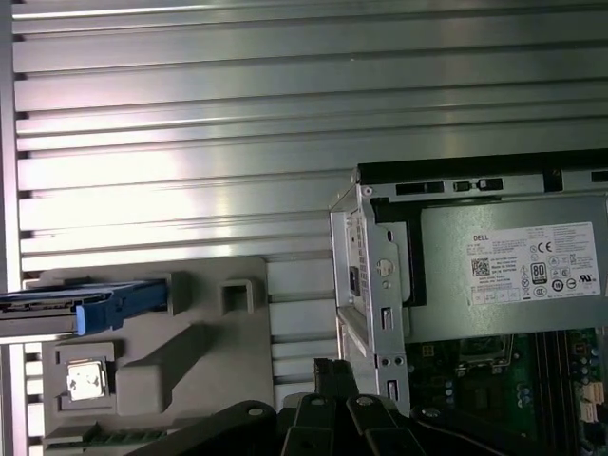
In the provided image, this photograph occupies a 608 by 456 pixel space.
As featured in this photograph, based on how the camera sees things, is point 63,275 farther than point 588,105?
No

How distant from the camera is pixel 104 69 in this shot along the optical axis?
0.38m

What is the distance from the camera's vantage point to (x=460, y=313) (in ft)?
0.70

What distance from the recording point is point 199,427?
0.10m

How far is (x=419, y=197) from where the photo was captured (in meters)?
0.21

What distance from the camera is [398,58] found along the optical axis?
0.38m

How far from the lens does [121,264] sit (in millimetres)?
365

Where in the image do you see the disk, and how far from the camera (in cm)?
(80, 308), 20.2 cm

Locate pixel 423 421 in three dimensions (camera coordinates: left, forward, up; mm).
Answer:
(-33, 103, -52)

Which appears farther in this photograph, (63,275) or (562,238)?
(63,275)

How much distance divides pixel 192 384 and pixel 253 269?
4.88 inches

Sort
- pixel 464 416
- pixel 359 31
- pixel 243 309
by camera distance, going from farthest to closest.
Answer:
1. pixel 359 31
2. pixel 243 309
3. pixel 464 416

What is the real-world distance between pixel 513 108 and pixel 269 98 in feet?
0.82

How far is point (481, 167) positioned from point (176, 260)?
0.920 ft

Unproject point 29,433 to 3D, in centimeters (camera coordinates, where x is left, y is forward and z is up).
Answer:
(26.3, 35.7, -19.2)

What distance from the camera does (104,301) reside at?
22.0 centimetres

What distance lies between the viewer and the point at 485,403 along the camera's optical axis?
1.146ft

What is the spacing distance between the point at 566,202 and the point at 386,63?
0.24 metres
